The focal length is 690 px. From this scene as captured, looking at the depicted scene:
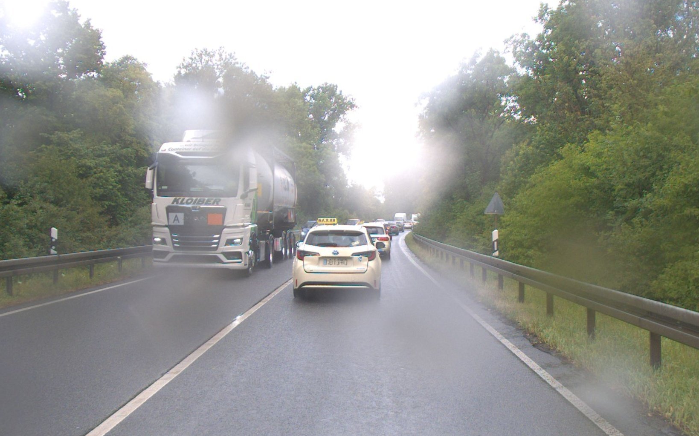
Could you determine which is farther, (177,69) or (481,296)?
(177,69)

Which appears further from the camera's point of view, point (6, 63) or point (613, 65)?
point (6, 63)

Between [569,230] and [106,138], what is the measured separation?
800 inches

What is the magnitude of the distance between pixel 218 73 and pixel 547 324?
44.7 metres

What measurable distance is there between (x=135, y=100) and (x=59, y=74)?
3259 millimetres

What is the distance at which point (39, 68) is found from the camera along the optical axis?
89.0 feet

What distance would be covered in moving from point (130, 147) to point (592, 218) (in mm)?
21162

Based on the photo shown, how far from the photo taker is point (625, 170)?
654 inches

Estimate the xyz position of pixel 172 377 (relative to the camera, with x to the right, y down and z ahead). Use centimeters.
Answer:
(-175, 150, 686)

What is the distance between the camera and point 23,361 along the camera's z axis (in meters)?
7.55

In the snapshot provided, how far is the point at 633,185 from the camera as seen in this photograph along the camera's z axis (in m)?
15.2

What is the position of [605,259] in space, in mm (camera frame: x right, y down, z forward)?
(6204, 957, 16547)

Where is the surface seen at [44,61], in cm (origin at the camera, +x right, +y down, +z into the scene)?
(-1270, -621, 2894)

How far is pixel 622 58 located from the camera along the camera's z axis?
20211 millimetres

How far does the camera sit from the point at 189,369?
7206 millimetres

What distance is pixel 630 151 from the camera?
16.6 m

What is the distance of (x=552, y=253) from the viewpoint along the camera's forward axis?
17882 millimetres

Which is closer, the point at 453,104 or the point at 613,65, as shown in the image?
the point at 613,65

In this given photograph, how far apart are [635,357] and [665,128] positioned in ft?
31.5

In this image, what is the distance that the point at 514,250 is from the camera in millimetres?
19920

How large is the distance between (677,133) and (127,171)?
20.9 m

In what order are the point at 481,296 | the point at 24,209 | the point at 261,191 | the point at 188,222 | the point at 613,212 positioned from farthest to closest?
the point at 261,191 → the point at 188,222 → the point at 24,209 → the point at 613,212 → the point at 481,296

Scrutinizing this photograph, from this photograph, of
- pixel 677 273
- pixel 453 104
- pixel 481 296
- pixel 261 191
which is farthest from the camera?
pixel 453 104
